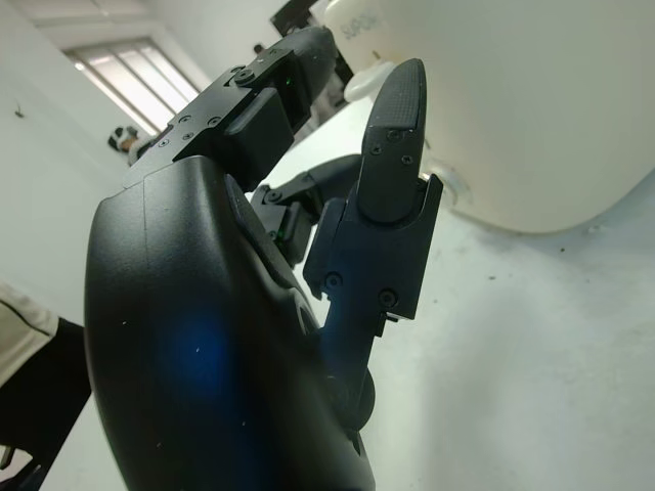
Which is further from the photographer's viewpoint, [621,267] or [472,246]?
[472,246]

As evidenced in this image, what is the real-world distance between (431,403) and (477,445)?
0.022 m

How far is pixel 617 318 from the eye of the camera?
0.104m

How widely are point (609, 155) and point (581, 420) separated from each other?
0.096 metres

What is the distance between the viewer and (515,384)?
4.38 inches

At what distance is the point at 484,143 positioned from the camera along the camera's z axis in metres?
0.121

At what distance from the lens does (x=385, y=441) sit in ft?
0.415

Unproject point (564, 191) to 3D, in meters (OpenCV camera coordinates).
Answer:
(0.099, -0.019, 0.123)

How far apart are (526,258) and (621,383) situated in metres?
0.060

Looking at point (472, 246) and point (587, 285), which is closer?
point (587, 285)

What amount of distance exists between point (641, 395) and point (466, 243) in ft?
0.306

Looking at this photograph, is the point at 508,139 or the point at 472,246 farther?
the point at 472,246

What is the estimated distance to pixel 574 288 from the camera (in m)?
0.119

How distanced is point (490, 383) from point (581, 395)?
0.028 meters

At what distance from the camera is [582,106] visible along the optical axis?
106 mm

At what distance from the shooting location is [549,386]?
0.104 meters

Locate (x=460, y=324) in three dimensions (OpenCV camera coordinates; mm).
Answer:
(64, 40, 140)

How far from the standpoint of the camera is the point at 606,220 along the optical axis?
12.8 cm

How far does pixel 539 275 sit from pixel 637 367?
4.7cm

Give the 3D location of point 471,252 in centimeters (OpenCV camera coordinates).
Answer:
(8.1, 0.8, 16.2)

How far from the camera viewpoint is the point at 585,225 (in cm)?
13.3
